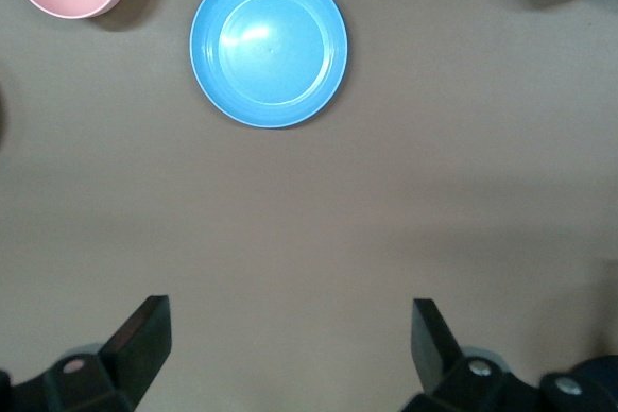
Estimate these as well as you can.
the blue plate seen at (269, 39) horizontal side vs hand: Left.
the blue plate seen at (269, 39) distance from lens: 52.8 centimeters.
fingers-to-blue plate seen at (269, 39) vertical offset, gripper frame: Up 16.9 centimeters.
